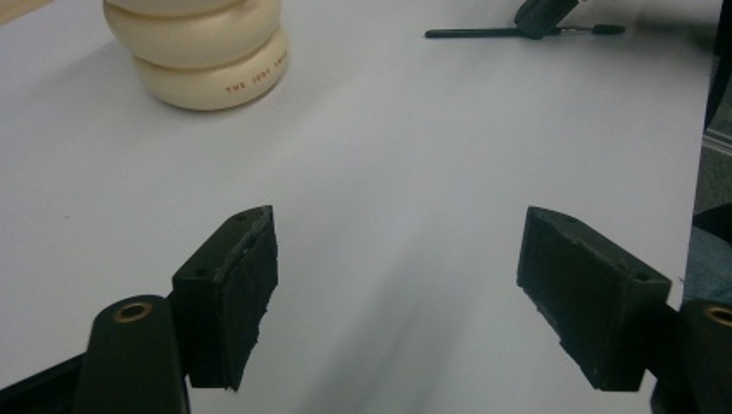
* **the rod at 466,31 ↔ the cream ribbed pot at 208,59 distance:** 20.5 cm.
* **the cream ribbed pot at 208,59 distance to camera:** 21.6 cm.
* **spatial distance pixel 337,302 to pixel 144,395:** 13.6 cm.
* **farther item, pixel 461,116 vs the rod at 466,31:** The rod at 466,31.
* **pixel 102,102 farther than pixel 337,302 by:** 7.0 cm.
